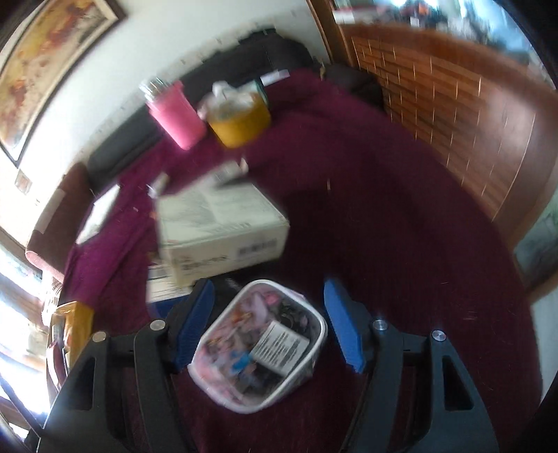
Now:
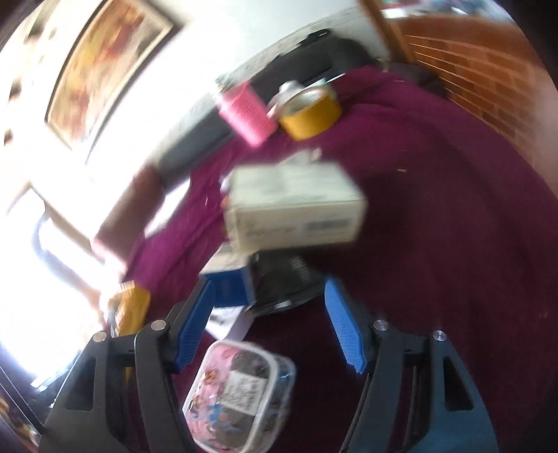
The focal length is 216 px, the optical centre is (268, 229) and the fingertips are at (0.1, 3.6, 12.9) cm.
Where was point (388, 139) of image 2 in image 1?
[317, 153]
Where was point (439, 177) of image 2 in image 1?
[366, 193]
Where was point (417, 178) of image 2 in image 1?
[341, 193]
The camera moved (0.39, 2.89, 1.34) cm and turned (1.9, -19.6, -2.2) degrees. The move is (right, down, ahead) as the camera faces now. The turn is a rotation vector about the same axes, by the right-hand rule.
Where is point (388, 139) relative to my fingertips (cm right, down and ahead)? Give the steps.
Match in image 1: (317, 153)
Lens distortion: too large to triangulate
Depth: about 25.5 cm
Right of the camera: about 17.2 cm
Down from the camera: about -13.0 cm
From the fingertips = (right, down, depth) - fingertips = (17.2, -13.0, 25.5) - (0.1, 3.6, 12.9) = (17.1, -16.6, 12.6) cm
Would closing now pinch that exact spot? no
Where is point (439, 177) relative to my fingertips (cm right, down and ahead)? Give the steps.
Match in image 1: (366, 193)
Lens distortion: too large to triangulate
Depth: about 17.2 cm
Right of the camera: about 18.3 cm
Down from the camera: about -5.6 cm
From the fingertips = (right, down, depth) - fingertips = (18.3, -5.6, 17.2) - (0.1, 3.6, 12.9) = (18.2, -9.2, 4.3) cm
Would closing now pinch that exact spot? no
